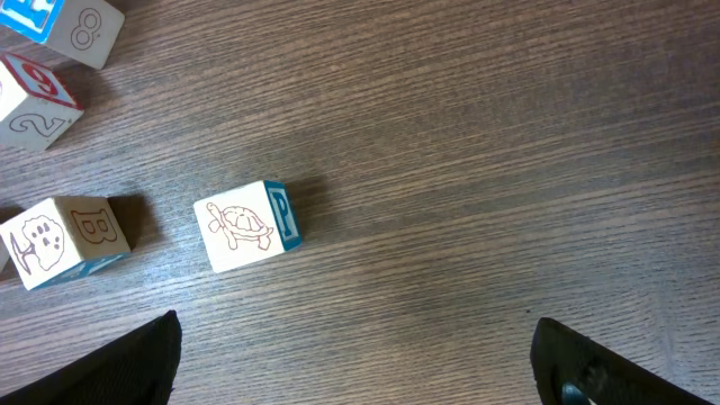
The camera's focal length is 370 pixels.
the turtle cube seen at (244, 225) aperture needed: 3.8 centimeters
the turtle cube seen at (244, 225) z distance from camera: 14.2 centimeters
